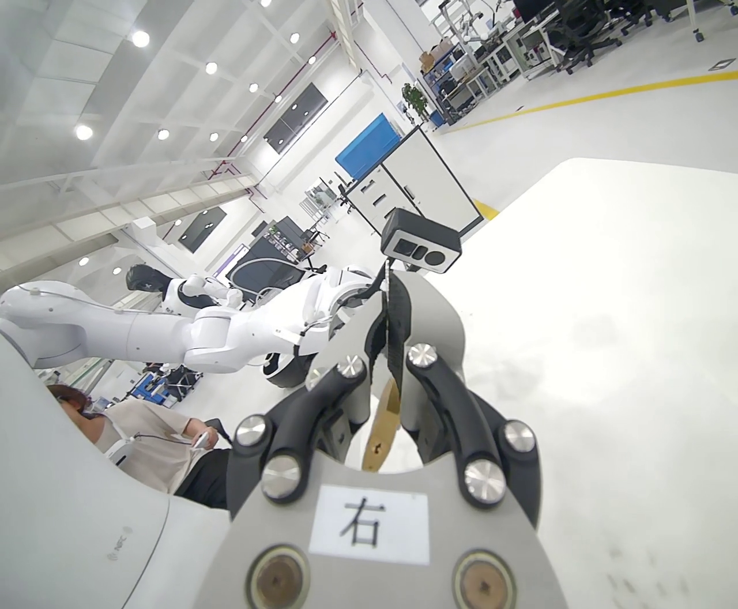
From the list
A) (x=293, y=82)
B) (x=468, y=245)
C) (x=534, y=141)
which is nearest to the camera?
(x=468, y=245)

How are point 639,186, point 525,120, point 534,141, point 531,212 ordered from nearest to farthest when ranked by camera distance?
point 639,186 → point 531,212 → point 534,141 → point 525,120

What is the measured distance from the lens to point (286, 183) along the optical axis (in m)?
5.918

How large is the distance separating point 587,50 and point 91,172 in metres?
6.378

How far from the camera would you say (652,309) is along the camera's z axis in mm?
256

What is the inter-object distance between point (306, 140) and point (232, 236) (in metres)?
2.594

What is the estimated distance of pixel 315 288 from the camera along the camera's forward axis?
375mm

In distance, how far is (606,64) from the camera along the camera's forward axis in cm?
266.6

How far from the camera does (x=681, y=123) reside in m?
1.405

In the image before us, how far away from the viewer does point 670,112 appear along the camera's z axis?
152.4cm

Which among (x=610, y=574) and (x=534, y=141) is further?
(x=534, y=141)

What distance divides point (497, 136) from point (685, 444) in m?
4.048

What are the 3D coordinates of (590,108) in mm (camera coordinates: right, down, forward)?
(1785, -1593, 2287)

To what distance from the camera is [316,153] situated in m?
5.851

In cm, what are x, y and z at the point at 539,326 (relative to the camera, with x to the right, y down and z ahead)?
(19.4, 4.0, 33.8)

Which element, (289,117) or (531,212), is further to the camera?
(289,117)

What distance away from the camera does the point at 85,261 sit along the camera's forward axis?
11.693 ft

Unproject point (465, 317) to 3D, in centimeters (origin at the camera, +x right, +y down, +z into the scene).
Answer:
(13.8, 3.8, 44.9)

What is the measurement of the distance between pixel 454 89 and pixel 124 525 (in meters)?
6.212

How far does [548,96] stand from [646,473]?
4.295m

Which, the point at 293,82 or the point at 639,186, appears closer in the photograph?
the point at 639,186

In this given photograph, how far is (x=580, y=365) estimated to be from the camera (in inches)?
10.70

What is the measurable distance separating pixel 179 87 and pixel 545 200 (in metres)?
5.168
